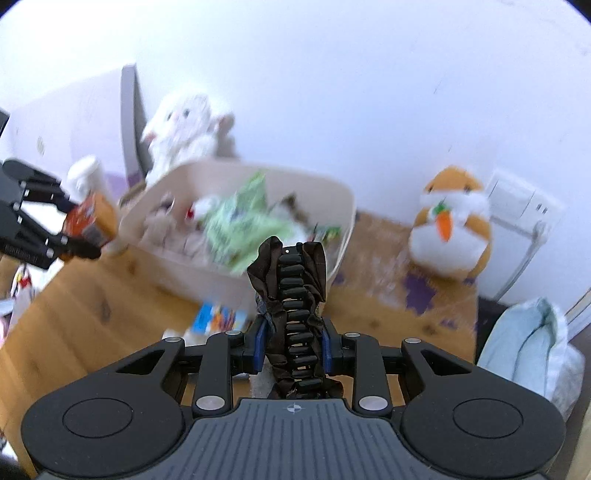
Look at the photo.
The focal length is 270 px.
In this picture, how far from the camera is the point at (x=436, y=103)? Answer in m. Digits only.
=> 0.321
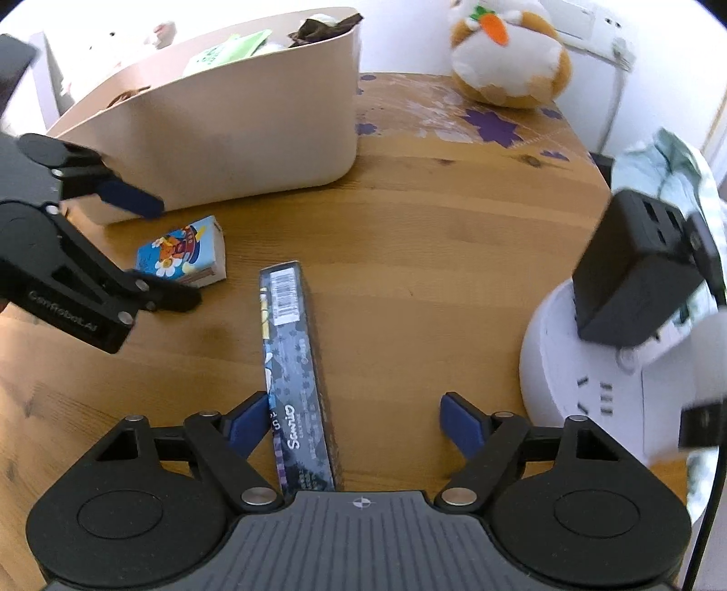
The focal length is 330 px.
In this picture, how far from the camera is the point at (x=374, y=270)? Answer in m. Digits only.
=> 0.206
